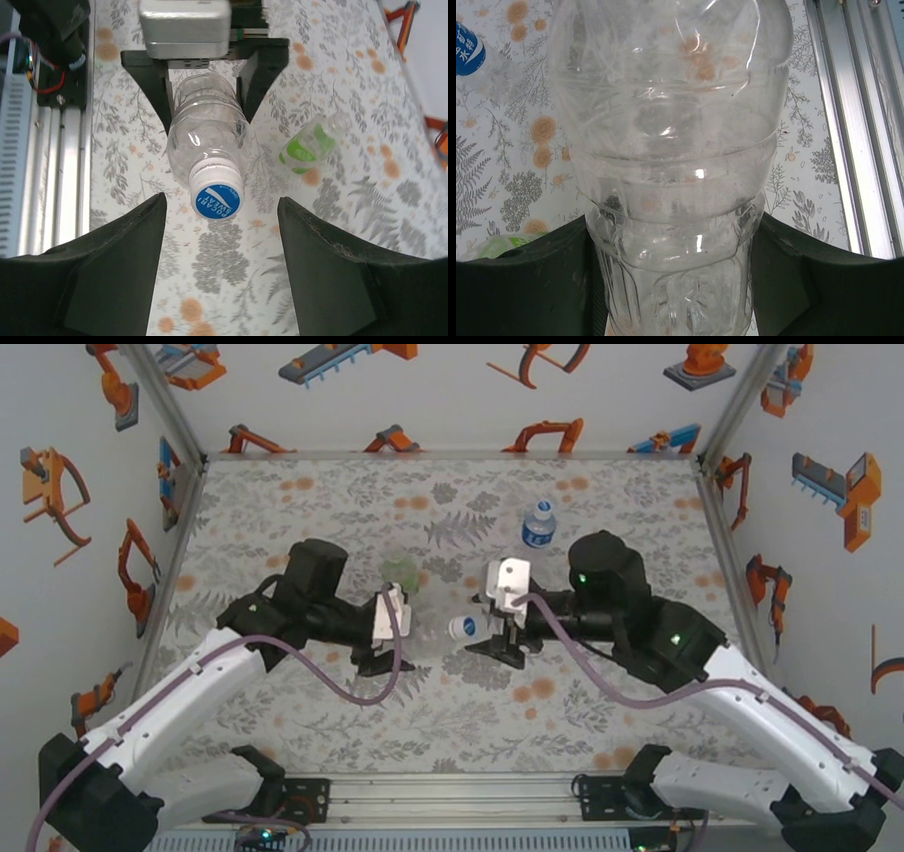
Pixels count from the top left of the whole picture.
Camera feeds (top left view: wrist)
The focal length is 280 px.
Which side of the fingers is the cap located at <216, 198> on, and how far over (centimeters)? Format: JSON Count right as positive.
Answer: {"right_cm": -0.3}
